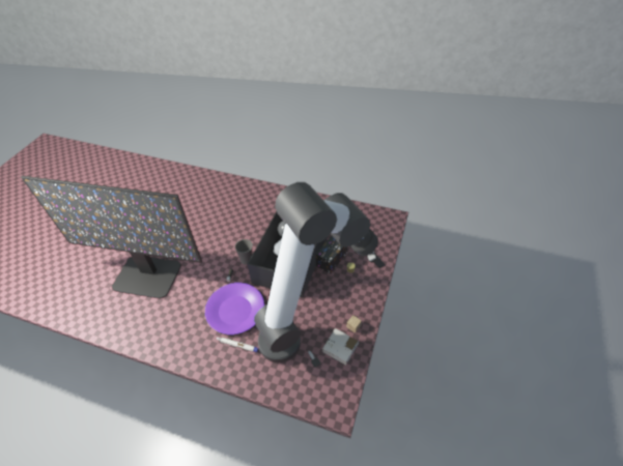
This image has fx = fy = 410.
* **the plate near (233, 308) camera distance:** 1.4 meters
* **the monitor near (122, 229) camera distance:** 1.3 meters
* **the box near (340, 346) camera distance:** 1.3 meters
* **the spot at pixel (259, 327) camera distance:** 1.2 meters
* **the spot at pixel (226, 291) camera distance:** 1.5 meters
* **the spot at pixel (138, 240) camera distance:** 1.4 meters
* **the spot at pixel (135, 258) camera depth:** 1.5 meters
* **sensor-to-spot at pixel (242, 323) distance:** 1.4 meters
